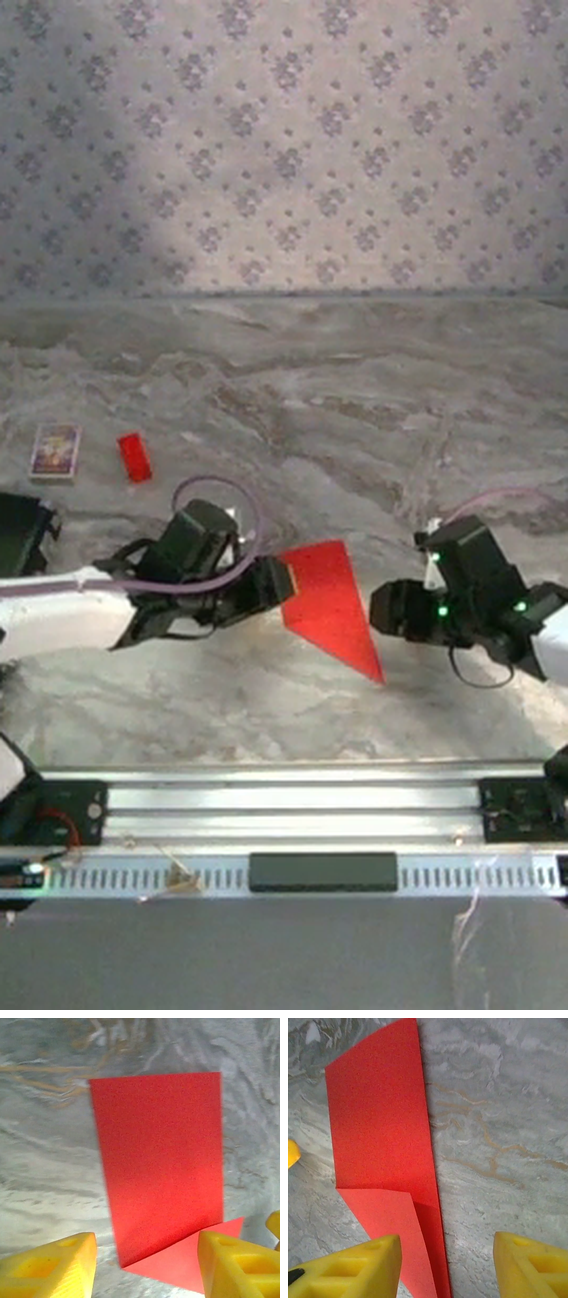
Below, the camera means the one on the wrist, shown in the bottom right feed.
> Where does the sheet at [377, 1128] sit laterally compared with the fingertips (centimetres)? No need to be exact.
Left: 5 cm
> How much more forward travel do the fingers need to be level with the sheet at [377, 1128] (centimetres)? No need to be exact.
Around 8 cm
